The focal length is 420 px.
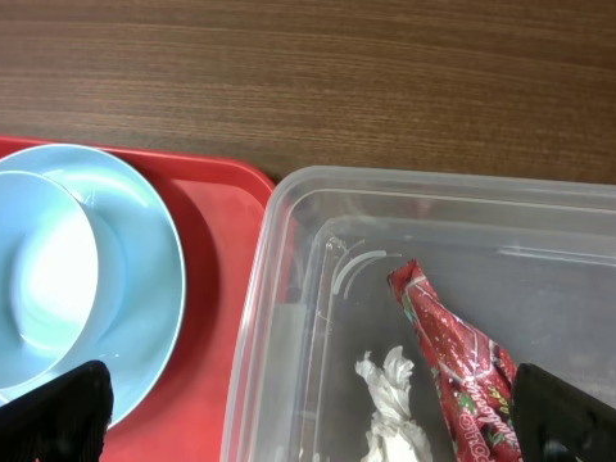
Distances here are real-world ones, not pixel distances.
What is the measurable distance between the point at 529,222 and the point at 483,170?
64 mm

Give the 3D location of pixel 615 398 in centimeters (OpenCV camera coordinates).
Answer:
(16.1, 8.8, 21.6)

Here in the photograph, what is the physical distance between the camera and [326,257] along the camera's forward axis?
0.244 meters

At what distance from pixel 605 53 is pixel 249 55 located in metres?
0.223

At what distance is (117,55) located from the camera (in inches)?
11.70

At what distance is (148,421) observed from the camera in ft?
0.825

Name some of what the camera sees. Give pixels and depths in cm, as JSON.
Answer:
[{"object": "paper scrap", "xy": [392, 398], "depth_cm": 21.0}, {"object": "red wrapper", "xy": [456, 359], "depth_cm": 21.5}]

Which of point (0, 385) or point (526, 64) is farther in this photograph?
point (526, 64)

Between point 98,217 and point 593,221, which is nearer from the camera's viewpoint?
point 593,221

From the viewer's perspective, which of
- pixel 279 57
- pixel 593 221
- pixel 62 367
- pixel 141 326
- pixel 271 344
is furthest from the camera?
pixel 279 57

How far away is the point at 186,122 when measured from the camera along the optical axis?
281 millimetres

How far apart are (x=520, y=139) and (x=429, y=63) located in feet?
0.242

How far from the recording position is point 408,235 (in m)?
0.241

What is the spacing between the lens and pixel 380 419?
0.207m

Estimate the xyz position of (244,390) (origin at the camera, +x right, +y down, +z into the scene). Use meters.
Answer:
(-0.022, 0.056, 0.146)

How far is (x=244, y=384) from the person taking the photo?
14.7 centimetres

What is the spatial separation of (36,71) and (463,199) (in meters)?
0.318

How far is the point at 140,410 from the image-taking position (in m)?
0.253
